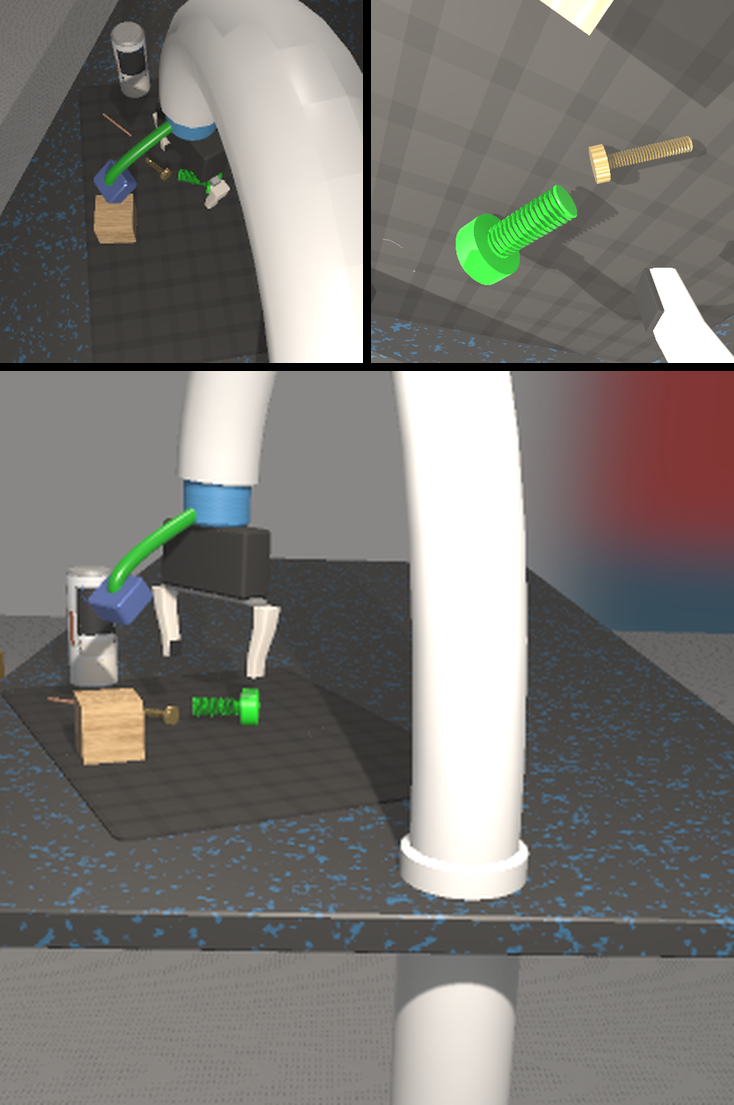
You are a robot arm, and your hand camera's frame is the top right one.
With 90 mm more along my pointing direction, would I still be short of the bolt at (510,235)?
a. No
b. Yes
a
